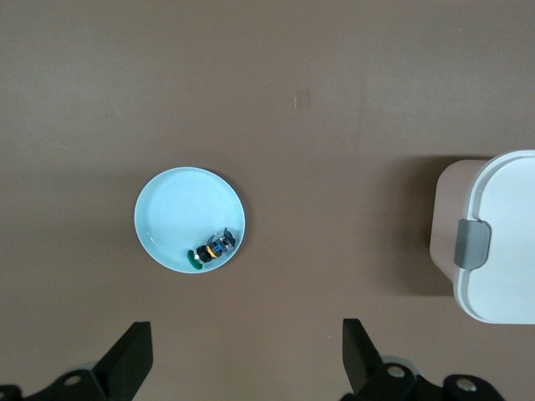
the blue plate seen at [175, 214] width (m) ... 0.186
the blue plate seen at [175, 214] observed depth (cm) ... 55.4
